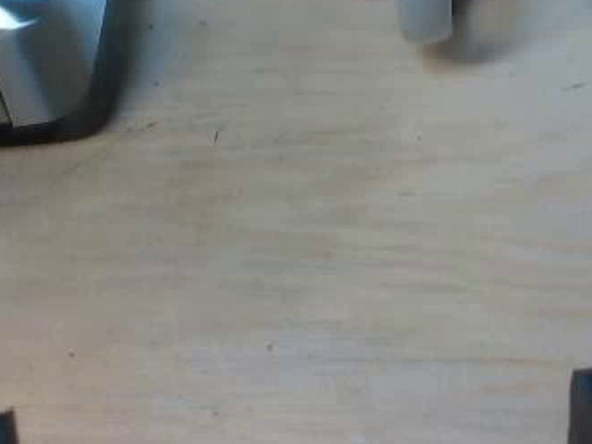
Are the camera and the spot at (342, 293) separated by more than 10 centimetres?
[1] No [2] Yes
[2]

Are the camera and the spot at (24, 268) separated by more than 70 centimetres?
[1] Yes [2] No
[2]

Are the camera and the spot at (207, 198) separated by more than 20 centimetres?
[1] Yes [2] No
[1]

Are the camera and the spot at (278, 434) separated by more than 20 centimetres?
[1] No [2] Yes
[2]

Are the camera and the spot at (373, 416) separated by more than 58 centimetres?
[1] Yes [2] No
[2]

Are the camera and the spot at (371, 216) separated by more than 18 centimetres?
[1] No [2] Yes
[2]

